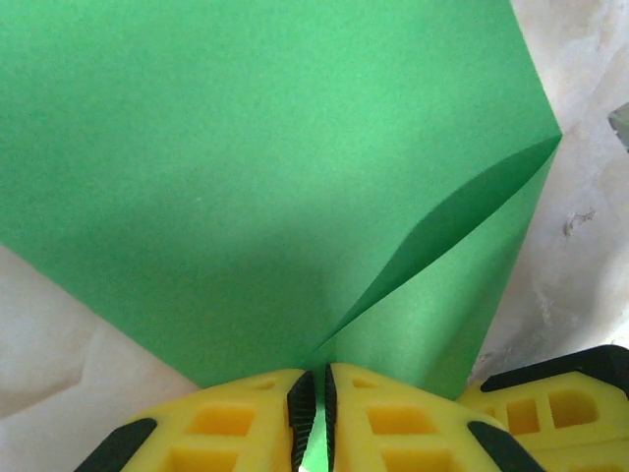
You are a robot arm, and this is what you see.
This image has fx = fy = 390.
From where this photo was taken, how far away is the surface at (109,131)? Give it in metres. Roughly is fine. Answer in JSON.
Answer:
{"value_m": 0.06}
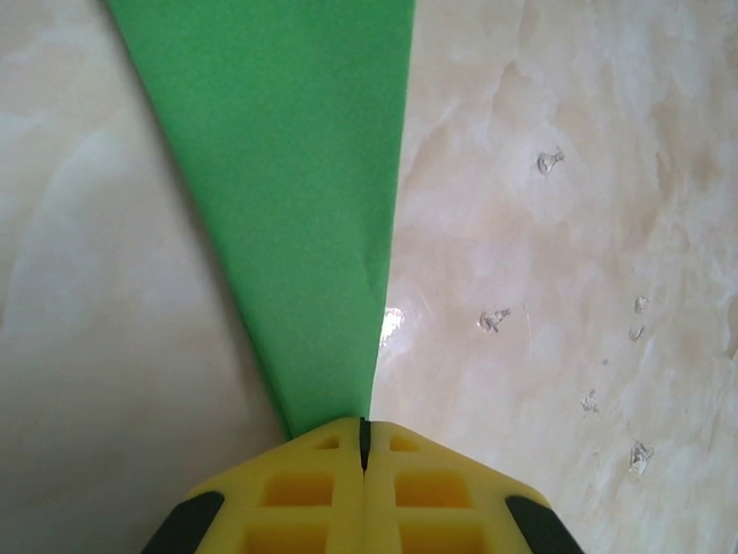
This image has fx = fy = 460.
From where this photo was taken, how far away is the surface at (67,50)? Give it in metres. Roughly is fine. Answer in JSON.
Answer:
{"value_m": 0.07}
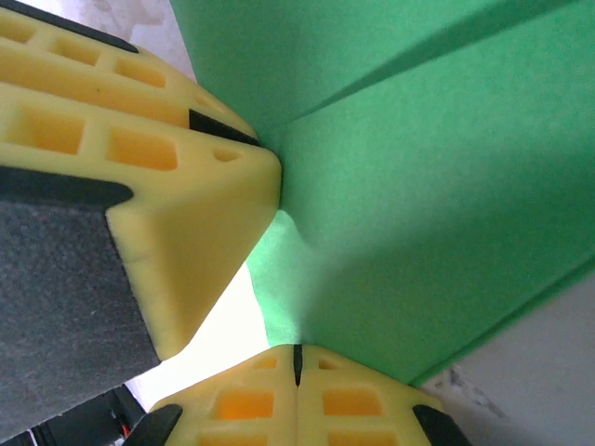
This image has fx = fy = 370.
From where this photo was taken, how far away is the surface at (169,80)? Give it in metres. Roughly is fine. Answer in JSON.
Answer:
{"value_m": 0.08}
